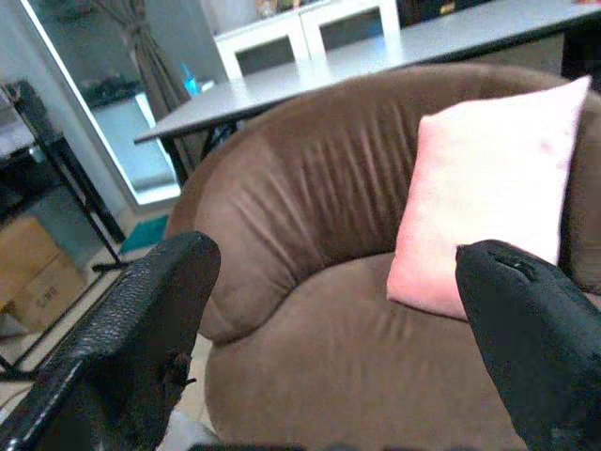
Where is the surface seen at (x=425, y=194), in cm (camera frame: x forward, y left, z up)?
(66.2, -20.6, 5.6)

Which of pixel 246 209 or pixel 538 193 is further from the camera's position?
pixel 246 209

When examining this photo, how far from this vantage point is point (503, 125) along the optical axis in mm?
608

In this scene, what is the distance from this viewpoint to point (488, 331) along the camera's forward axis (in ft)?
0.26

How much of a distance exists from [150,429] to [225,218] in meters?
0.70

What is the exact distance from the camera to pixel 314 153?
2.722ft

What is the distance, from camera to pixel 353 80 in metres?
0.87

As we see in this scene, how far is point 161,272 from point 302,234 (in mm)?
773

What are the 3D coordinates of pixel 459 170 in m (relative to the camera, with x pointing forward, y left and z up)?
(0.633, -0.253, 0.092)

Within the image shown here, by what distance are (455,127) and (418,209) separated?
156 mm

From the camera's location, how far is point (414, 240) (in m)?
0.65

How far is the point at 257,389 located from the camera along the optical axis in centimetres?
64.4

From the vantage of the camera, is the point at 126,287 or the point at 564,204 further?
the point at 564,204

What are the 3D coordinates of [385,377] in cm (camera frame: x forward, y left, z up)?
(57.8, -11.9, -22.8)

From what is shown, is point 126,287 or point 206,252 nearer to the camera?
point 126,287

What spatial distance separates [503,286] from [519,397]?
0.067 feet

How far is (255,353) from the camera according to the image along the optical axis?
713 millimetres

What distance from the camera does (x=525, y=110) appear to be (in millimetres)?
595

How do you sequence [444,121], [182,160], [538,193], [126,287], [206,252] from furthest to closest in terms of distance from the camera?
[182,160] → [444,121] → [538,193] → [206,252] → [126,287]

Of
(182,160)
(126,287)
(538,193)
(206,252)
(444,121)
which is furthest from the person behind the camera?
(182,160)

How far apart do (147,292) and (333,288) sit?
2.476 ft

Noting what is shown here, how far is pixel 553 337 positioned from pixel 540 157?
1.992 feet

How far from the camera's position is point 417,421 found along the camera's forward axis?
0.51m
